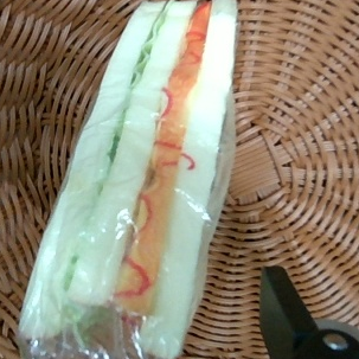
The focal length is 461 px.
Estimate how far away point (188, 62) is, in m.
0.18
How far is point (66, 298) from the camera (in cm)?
12.9
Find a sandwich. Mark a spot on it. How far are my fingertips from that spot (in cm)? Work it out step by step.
Where the fingertips would meet: pixel (128, 272), depth ≈ 16.3 cm
Sandwich: pixel (148, 179), depth ≈ 14.9 cm
Forward = object depth − fingertip depth = 14.9 − 16.3 = -1.4 cm
Right of the fingertips ≈ 0.7 cm
Down from the fingertips ≈ -3.5 cm
Distance = √(forward² + right² + down²) = √((-1.4)² + 0.7² + (-3.5)²) = 3.8 cm
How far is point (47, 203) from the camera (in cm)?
24.7
